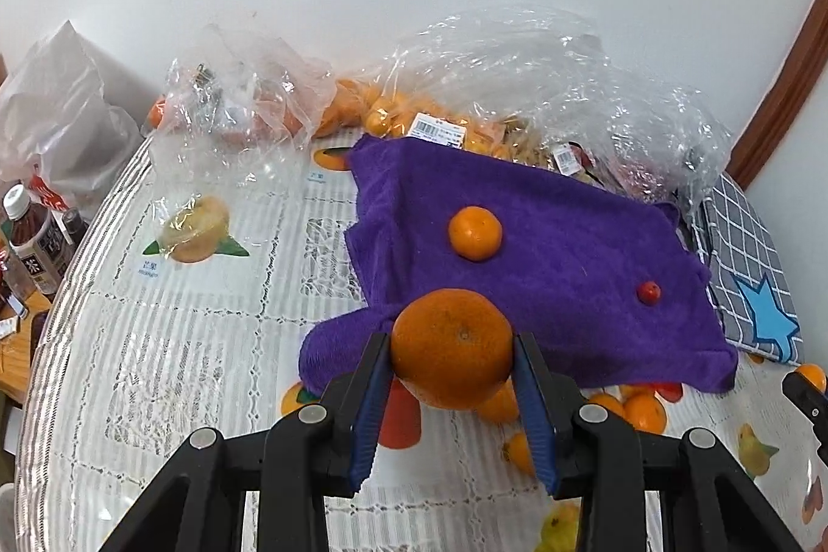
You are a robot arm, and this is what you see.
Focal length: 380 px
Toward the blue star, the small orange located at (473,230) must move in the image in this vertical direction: down.
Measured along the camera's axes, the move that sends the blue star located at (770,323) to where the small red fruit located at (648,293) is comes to 0.239 meters left, 0.059 meters up and 0.033 meters back.
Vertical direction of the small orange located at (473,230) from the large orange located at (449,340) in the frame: up
